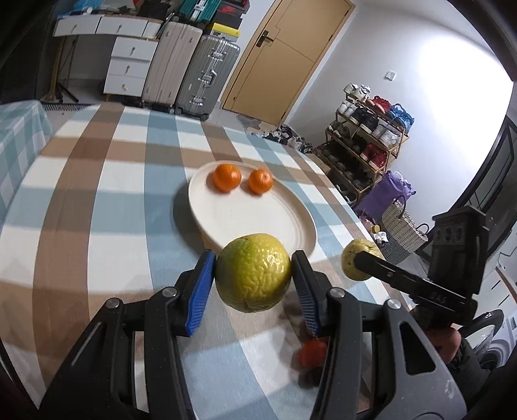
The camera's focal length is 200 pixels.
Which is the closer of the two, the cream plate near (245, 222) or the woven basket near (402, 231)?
The cream plate
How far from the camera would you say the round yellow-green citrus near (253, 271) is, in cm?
10.3 cm
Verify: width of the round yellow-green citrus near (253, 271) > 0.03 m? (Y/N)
Y
